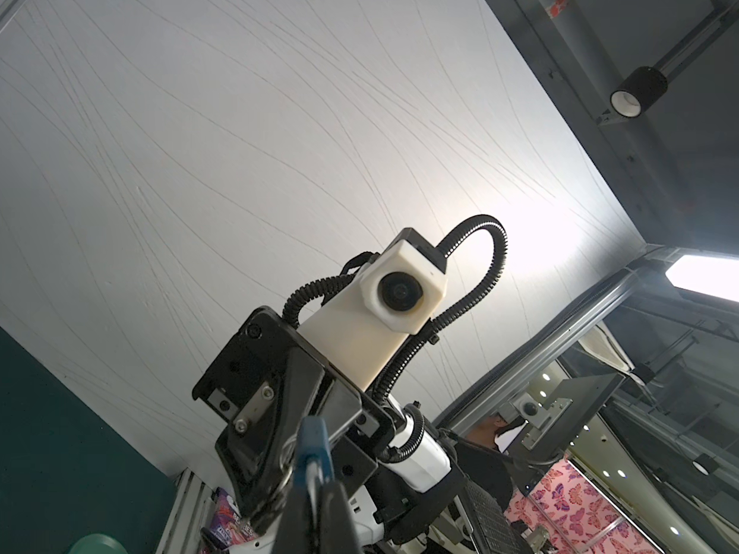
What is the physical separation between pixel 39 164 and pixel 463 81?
732mm

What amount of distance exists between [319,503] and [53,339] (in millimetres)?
801

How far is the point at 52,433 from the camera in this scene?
530 millimetres

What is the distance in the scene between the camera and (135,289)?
0.66 metres

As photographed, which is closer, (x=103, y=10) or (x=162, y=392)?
(x=103, y=10)

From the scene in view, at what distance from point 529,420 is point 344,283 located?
68.0 cm

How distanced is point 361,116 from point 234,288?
0.36 meters

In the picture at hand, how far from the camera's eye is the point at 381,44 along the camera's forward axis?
0.68 m

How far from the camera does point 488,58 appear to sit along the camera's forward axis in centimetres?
72.1

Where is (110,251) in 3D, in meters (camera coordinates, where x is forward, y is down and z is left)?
(0.644, -0.043, 0.458)

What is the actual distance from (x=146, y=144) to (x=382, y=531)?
2.138ft

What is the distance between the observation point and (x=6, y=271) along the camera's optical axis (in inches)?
24.09

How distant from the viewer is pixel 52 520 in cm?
45.2

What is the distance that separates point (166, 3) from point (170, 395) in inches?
24.92

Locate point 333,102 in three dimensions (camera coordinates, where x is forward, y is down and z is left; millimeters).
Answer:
(681, -277, 66)

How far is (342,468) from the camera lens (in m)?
0.23

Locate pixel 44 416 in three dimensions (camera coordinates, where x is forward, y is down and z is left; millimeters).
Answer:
(537, 199, 496)

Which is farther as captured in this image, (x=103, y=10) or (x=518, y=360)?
(x=518, y=360)

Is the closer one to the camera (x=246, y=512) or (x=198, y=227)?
(x=246, y=512)

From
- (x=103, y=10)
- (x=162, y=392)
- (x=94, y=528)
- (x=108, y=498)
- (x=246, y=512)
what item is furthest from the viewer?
(x=162, y=392)

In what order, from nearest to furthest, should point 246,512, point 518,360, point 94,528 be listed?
point 246,512, point 94,528, point 518,360

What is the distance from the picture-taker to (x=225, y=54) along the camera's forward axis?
0.63 m

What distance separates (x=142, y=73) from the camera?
2.004ft
